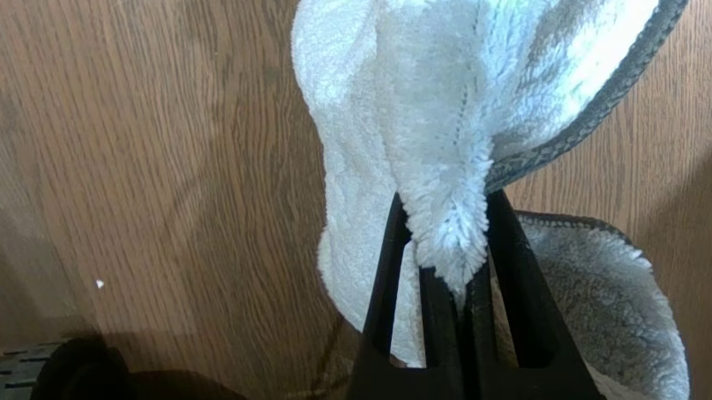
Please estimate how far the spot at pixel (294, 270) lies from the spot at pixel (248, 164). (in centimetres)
10.4 cm

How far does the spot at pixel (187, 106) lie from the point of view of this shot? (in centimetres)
45.6 cm

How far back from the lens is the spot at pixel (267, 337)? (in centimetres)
53.6 cm

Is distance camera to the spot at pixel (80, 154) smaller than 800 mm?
Yes

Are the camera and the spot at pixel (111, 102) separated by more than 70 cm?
No

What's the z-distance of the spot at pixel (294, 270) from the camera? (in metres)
0.507 m

